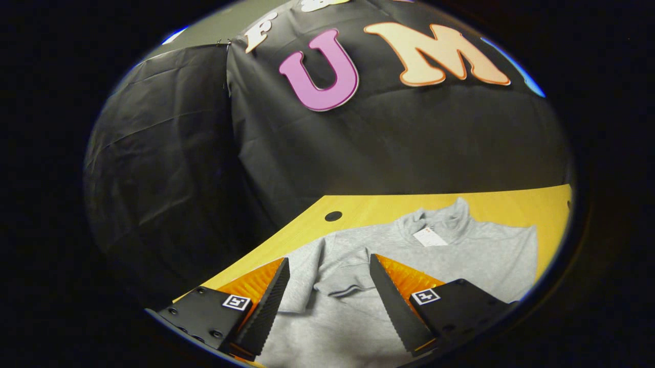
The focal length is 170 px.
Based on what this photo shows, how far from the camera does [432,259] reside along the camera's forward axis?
0.209 metres

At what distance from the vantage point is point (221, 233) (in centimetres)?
67.7

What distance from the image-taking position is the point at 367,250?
29.4 cm

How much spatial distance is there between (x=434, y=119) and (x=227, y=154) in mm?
881

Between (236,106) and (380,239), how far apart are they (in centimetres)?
89.9

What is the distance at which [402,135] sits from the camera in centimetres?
38.0

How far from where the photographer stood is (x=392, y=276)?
0.328 ft

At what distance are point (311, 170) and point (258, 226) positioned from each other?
0.534 m

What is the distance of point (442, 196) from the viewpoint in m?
0.386

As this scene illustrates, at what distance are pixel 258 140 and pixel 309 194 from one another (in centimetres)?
37.8

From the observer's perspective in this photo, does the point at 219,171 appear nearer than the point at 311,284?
No

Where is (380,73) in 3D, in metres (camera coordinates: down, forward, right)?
(-0.341, 0.307, 0.134)

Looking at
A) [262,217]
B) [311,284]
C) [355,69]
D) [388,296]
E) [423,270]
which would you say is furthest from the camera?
[262,217]

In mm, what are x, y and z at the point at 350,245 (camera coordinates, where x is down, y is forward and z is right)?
(134, 317, 45)

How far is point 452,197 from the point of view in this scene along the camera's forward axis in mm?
361

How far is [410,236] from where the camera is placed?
28.4 cm

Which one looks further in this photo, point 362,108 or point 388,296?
point 362,108

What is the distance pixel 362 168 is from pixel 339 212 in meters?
0.173

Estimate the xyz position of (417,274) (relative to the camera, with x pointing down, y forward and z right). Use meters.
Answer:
(0.075, 0.096, 0.068)

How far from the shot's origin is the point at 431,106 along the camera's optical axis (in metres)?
0.292

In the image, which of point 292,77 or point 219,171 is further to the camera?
point 219,171

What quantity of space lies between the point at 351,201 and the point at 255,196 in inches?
22.01

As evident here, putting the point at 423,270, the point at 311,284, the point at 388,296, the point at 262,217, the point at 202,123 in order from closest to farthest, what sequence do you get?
the point at 388,296, the point at 423,270, the point at 311,284, the point at 202,123, the point at 262,217
